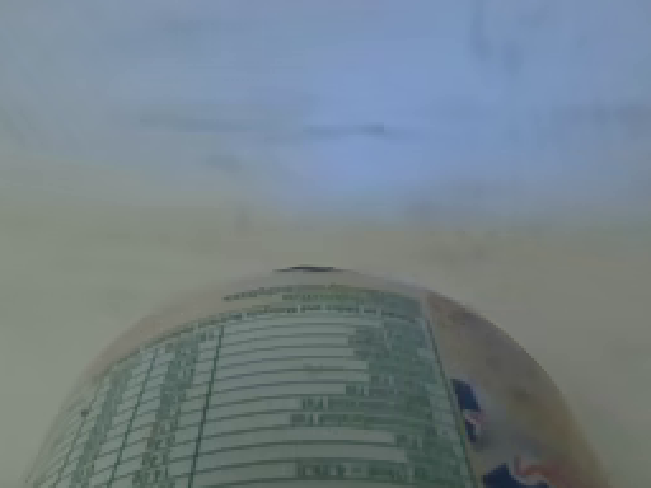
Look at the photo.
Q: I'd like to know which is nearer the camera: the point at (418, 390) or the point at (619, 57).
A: The point at (418, 390).
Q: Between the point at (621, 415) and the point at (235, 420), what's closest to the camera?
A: The point at (235, 420).
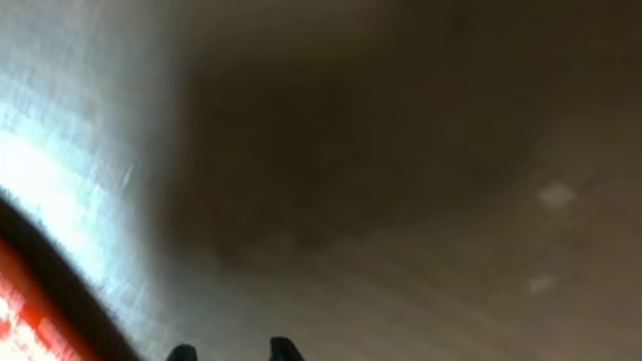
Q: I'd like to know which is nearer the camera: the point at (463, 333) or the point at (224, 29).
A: The point at (224, 29).
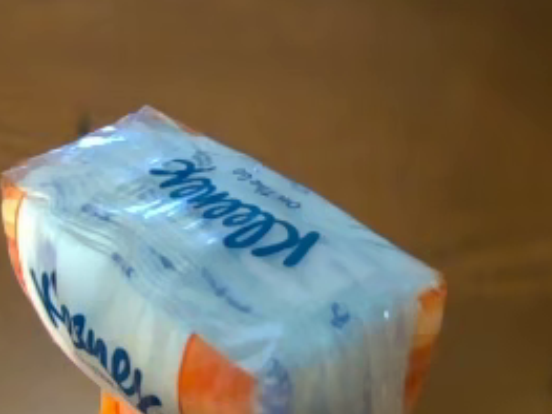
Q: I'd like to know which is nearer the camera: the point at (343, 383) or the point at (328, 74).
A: The point at (343, 383).
